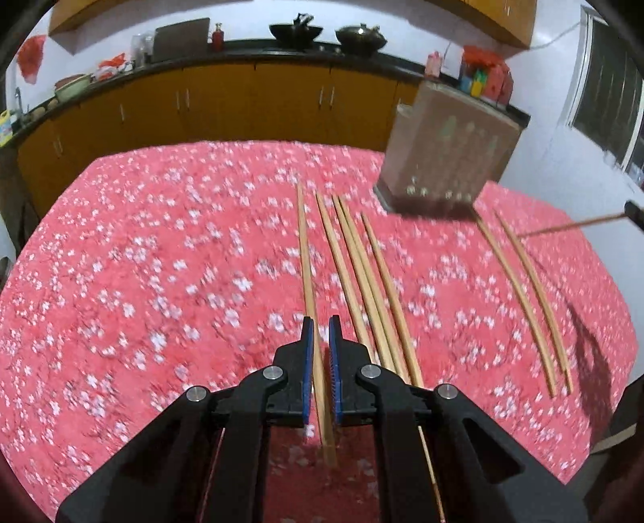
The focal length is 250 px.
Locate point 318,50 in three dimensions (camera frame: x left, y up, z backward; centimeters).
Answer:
(1.4, 118.3, -102.1)

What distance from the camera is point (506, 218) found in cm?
31.7

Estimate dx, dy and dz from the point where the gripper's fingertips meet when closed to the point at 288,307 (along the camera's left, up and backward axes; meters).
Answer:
(0.022, 0.003, -0.035)

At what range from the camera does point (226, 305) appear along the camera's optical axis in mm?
158

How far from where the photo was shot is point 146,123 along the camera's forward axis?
96.3cm

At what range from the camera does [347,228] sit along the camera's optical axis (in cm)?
22.3

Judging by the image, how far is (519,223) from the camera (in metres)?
0.32

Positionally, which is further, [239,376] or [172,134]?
[172,134]

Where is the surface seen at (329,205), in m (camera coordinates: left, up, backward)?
(-0.009, 0.057, -0.251)

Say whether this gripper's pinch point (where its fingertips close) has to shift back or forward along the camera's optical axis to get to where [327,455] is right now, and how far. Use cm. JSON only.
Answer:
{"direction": "back", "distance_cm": 2.6}

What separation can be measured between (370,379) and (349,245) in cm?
15.0

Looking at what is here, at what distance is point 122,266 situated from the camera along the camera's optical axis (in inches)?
6.32

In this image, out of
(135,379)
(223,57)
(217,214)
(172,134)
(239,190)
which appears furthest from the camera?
(172,134)

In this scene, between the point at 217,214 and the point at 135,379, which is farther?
the point at 217,214

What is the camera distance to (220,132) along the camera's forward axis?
1142 millimetres

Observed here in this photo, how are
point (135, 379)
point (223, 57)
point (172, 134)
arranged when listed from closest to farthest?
point (135, 379)
point (223, 57)
point (172, 134)

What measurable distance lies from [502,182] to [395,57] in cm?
132.1

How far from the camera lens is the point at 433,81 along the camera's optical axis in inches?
42.00

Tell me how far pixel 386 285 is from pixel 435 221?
0.13 metres

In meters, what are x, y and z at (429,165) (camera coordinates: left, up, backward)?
(-0.107, 0.095, -0.217)

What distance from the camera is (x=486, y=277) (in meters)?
0.21

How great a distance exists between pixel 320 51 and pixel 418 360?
1501 millimetres

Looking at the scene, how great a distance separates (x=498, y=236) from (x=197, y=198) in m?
0.37

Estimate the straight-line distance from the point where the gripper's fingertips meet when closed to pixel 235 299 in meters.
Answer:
0.07

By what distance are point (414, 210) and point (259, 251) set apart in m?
0.17

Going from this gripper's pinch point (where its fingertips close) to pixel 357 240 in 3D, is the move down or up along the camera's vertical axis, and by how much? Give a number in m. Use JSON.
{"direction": "up", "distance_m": 0.053}

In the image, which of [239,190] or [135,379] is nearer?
[135,379]
